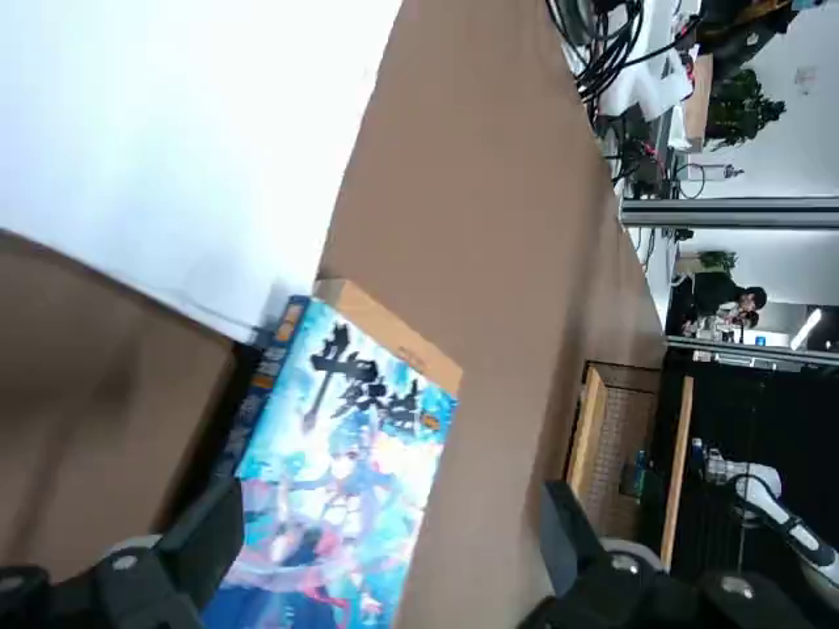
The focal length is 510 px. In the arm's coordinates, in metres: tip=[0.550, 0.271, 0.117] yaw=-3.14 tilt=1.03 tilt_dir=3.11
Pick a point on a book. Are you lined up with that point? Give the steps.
Book: at (333, 451)
Going straight down, the gripper lands at: (178, 420)
Gap right in the picture ~ 0.058 m
Gap up in the picture ~ -0.027 m
Picture right, in the arm's axes = (cos(yaw), sin(yaw)) = (cos(-3.14), sin(-3.14)) = (-1.000, -0.002)
Picture up, in the arm's axes = (-sin(yaw), cos(yaw)) = (0.002, -1.000)
Move = gap right * picture right + gap up * picture up = 0.058 * (-1.000, -0.002) + (-0.027) * (0.002, -1.000) = (-0.058, 0.027) m
Target = tip + move = (0.550, 0.271) + (-0.058, 0.027) = (0.492, 0.298) m
Distance to move = sqrt((-0.058)**2 + 0.027**2) = 0.064 m
Lined up (within 0.02 m)? 0.064 >= 0.02, so no
